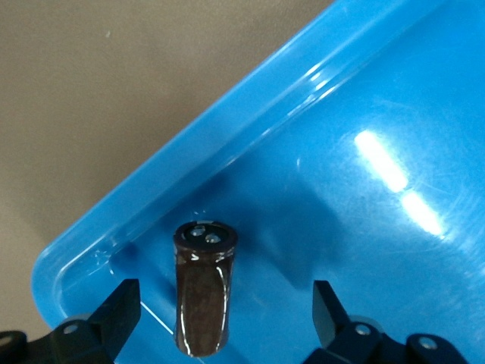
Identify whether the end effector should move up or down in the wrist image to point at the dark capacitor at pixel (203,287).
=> up
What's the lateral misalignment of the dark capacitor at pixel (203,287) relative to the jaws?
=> left by 8 mm
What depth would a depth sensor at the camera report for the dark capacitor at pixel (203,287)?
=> 129 mm
